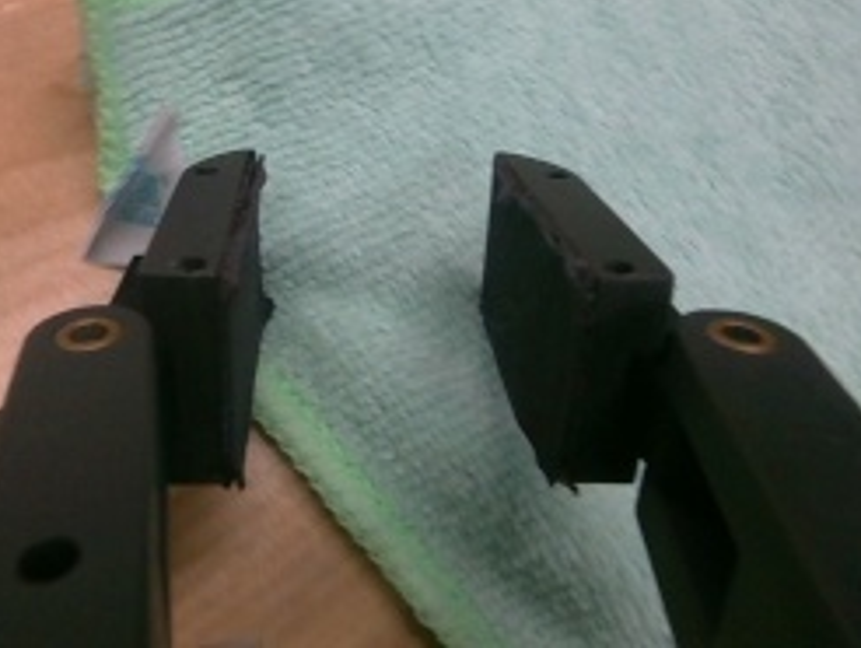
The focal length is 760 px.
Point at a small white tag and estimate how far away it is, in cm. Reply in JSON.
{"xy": [141, 194], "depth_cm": 11.0}
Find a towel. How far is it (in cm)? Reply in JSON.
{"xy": [726, 8], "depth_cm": 15.5}
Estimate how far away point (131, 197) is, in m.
0.111
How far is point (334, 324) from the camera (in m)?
0.112
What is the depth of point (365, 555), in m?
0.099
